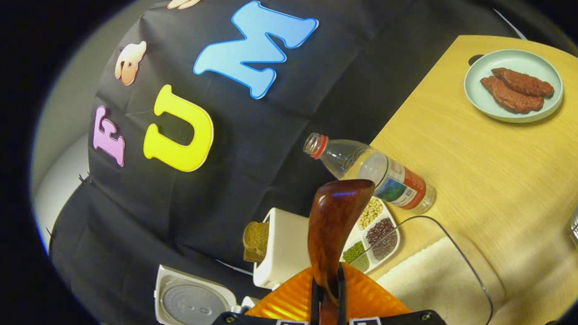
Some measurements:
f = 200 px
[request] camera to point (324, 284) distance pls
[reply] about 96mm
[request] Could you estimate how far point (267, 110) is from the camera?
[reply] about 603mm
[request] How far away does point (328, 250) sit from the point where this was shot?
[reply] about 91mm
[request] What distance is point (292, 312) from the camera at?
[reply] about 72mm
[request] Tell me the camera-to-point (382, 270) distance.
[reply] about 256mm
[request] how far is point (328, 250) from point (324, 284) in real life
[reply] about 31mm
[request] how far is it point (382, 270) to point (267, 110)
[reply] about 561mm
